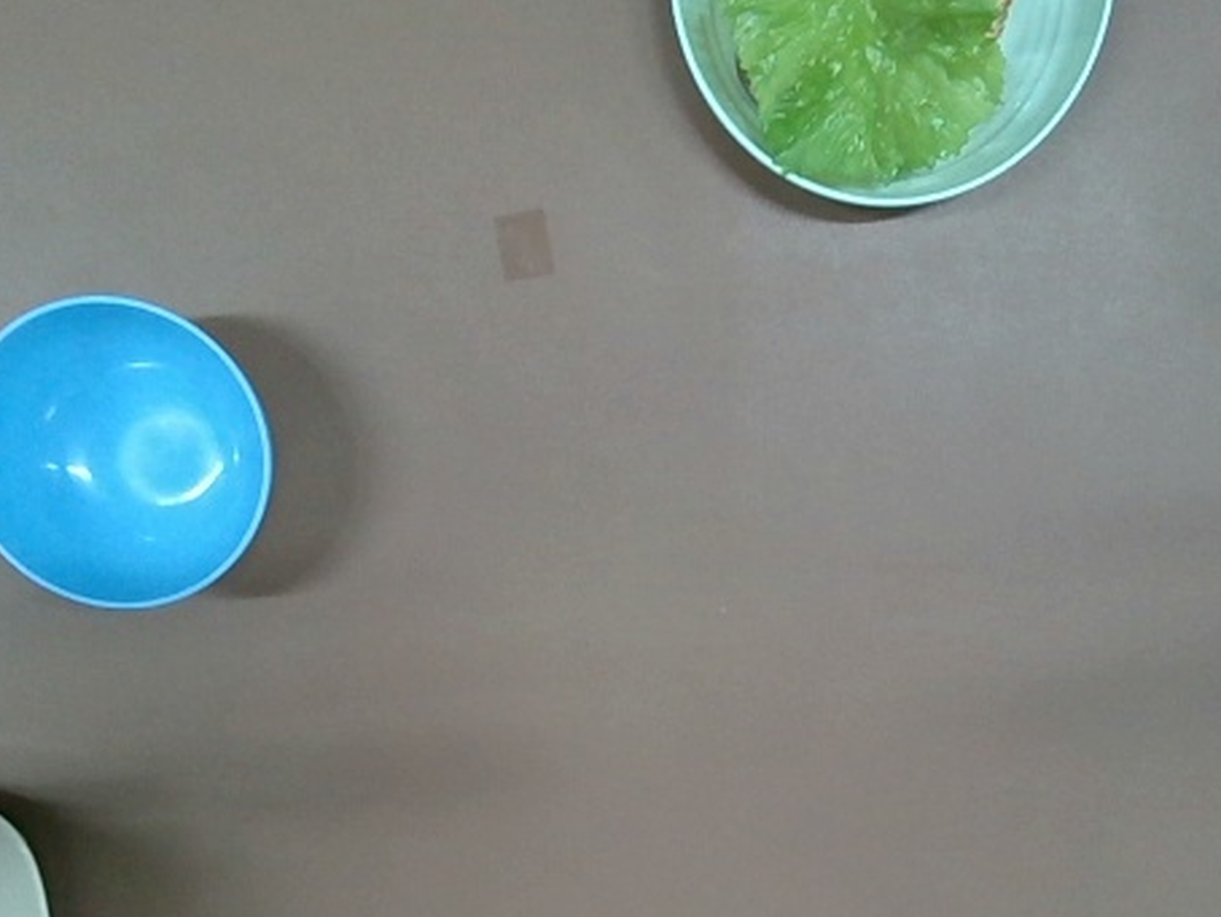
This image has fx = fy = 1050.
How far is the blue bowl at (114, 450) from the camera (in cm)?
46.2
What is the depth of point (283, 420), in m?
0.503
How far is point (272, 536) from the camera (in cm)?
51.4
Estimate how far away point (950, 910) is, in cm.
56.7
